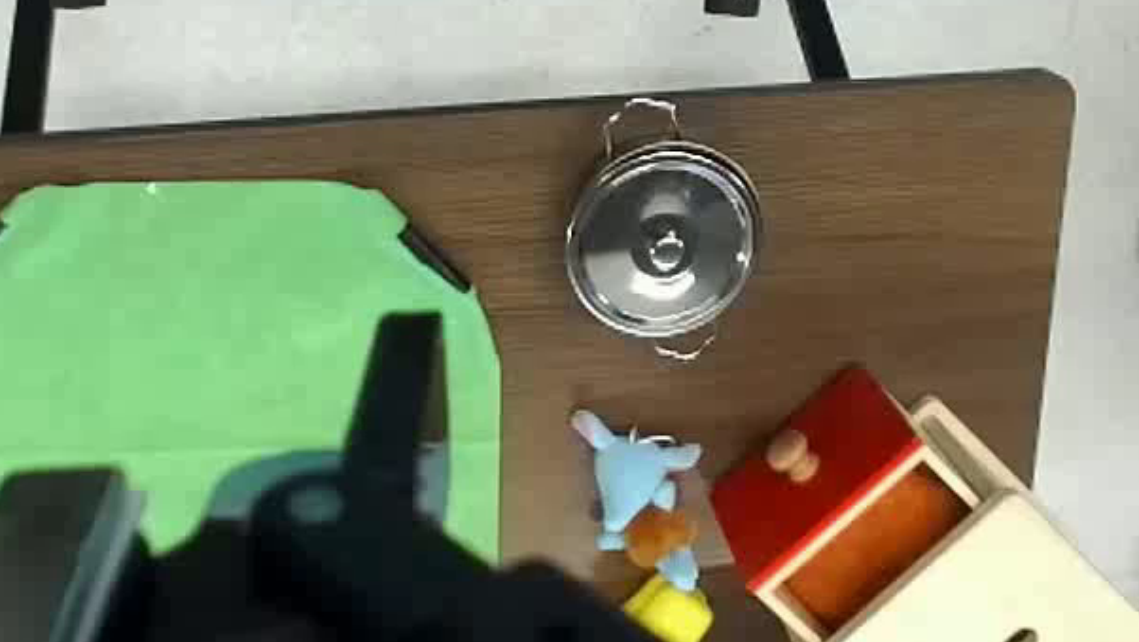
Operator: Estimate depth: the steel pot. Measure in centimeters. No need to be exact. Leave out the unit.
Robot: 67
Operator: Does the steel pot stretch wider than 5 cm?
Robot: yes
